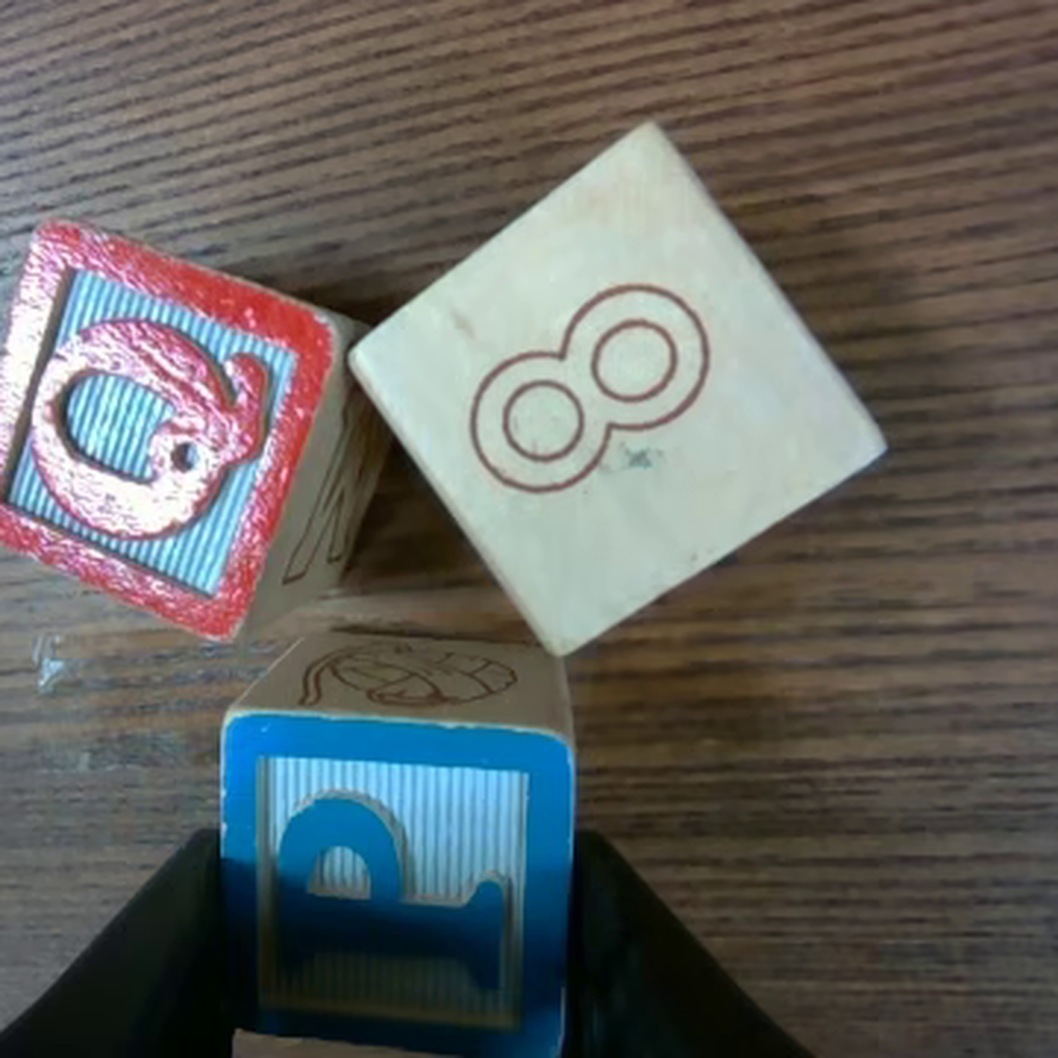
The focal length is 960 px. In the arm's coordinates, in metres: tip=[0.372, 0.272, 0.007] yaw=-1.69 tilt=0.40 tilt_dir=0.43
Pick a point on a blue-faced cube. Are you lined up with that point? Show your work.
Blue-faced cube: at (398, 792)
Spot straight below the gripper: (397, 876)
Gap right in the picture: about 0.003 m
Gap up in the picture: about 0.014 m
Picture right, in the arm's axes = (cos(yaw), sin(yaw)) = (cos(-1.69), sin(-1.69)) = (-0.119, -0.993)
Picture up, in the arm's axes = (-sin(yaw), cos(yaw)) = (0.993, -0.119)
Move = gap right * picture right + gap up * picture up = 0.003 * (-0.119, -0.993) + 0.014 * (0.993, -0.119) = (0.014, -0.005) m
New position = tip + move = (0.372, 0.272) + (0.014, -0.005) = (0.386, 0.267) m
Distance to move = sqrt(0.014^2 + (-0.005)^2) = 0.015 m
Lined up (within 0.02 m)? 0.015 < 0.02, so yes
